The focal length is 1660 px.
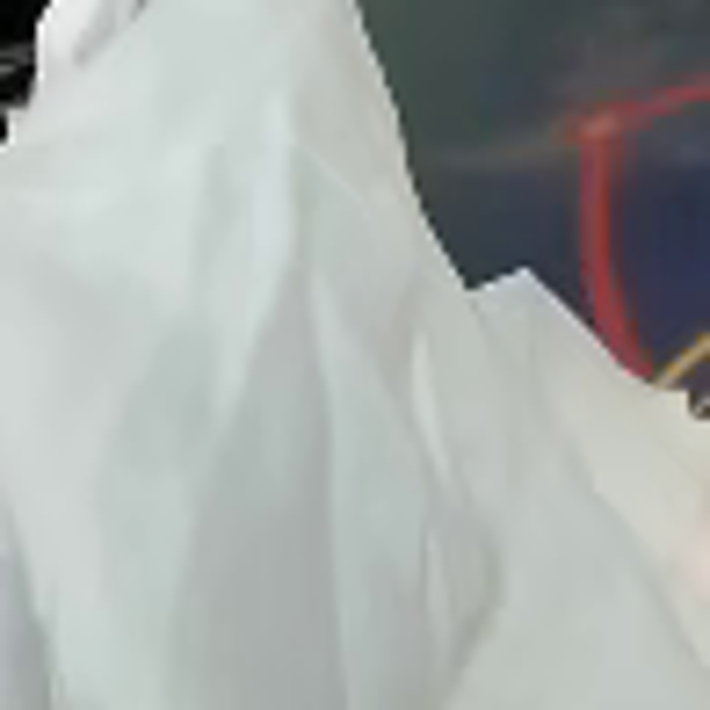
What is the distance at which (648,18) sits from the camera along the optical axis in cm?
81.6

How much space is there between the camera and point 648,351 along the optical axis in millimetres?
616

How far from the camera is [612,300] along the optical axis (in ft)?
2.14

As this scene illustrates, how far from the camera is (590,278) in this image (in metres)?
0.67

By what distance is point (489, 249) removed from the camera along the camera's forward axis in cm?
72.0

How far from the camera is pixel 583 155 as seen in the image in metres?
0.75

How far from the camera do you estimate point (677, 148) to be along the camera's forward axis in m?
0.72
